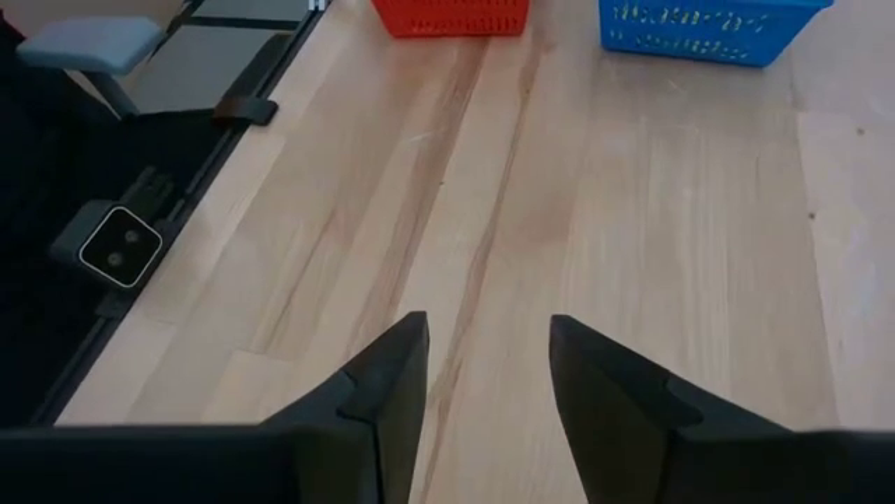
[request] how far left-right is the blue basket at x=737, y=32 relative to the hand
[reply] right: 19.4 cm
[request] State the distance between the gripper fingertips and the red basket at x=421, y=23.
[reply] around 37.2 cm
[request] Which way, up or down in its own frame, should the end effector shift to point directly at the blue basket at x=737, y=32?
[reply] up
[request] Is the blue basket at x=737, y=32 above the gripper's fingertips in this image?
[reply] yes
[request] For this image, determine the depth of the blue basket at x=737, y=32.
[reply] around 32.2 cm
